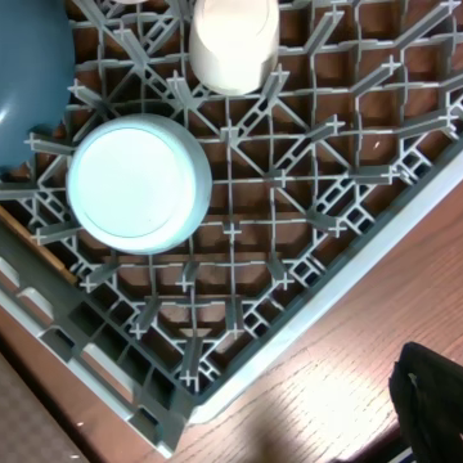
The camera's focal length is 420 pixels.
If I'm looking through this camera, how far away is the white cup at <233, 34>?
around 28.2 cm

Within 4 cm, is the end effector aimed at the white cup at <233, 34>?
no

